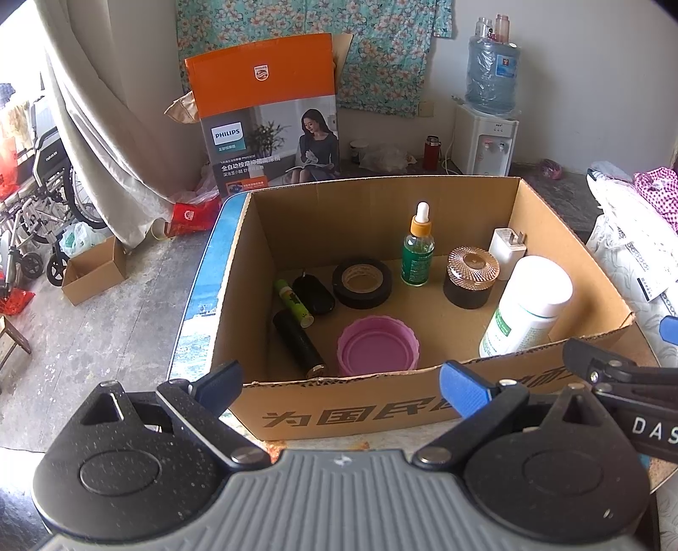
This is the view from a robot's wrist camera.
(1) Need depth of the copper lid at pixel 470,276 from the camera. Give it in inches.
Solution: 12.5 inches
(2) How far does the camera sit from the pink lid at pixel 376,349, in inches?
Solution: 12.1 inches
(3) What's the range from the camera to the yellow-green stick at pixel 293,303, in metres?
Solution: 0.343 metres
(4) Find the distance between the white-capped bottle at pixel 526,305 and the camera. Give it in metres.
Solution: 0.215 metres
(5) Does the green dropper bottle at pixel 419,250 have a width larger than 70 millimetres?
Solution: no
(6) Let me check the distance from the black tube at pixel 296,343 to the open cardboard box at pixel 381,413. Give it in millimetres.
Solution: 121 millimetres
